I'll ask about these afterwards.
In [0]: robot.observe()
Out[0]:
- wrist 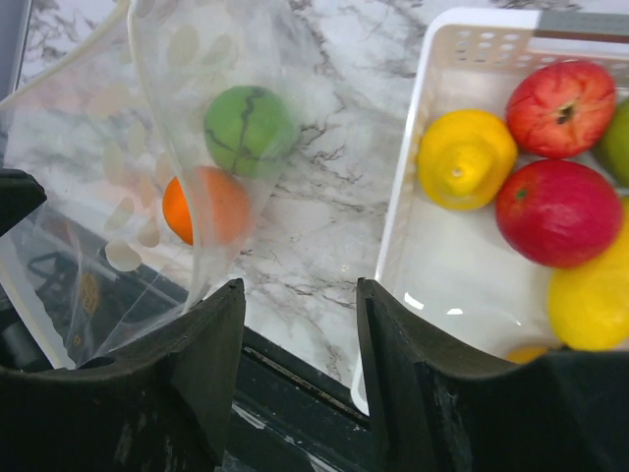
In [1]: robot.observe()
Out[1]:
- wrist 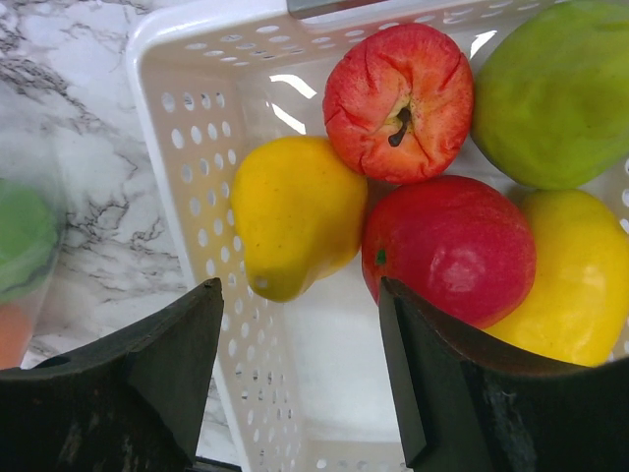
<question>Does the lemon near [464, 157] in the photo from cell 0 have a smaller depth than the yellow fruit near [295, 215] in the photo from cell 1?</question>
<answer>no</answer>
